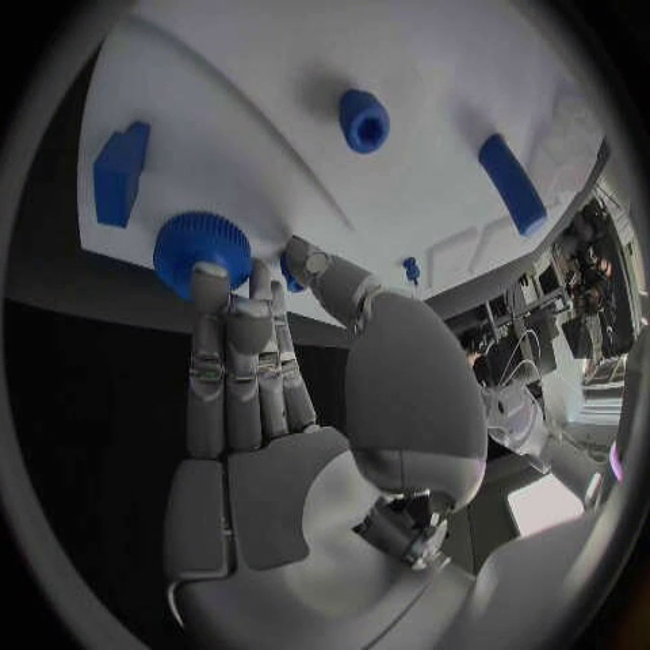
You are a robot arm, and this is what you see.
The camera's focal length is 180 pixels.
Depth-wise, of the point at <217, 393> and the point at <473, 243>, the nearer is the point at <217, 393>.
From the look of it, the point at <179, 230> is 2.8 inches from the camera.
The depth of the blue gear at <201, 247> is 3.0 inches.
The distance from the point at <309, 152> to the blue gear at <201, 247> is 2.5 inches.
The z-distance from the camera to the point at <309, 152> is 2.5 inches.
